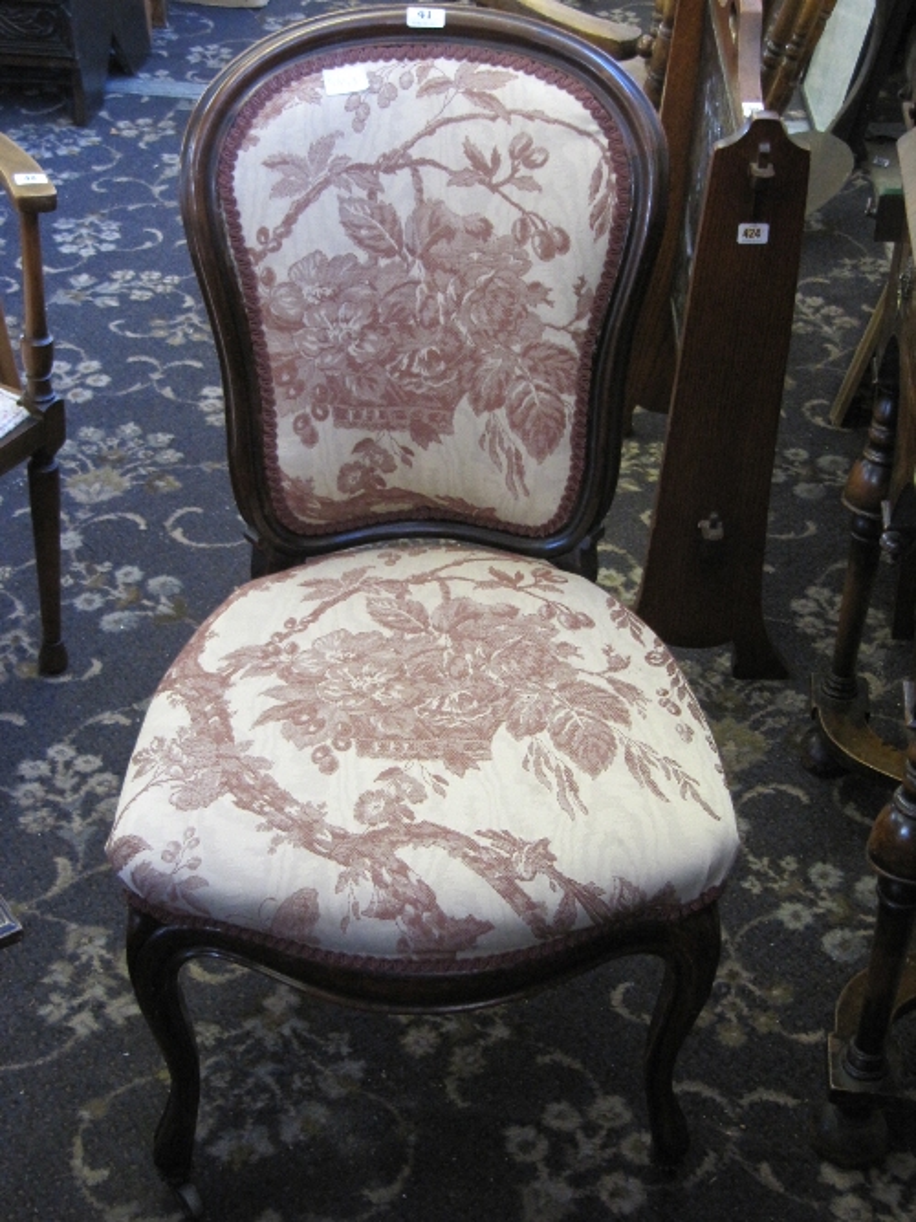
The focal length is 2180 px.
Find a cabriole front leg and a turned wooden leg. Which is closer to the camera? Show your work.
Cabriole front leg: pixel (678, 1023), depth ≈ 184.3 cm
Turned wooden leg: pixel (863, 559), depth ≈ 231.0 cm
Depths: 184.3 < 231.0
Closer to the camera: cabriole front leg
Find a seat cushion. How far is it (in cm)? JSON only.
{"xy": [422, 764], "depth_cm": 177.9}
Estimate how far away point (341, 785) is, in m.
1.762
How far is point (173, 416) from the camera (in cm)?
301.8
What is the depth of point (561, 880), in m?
1.715
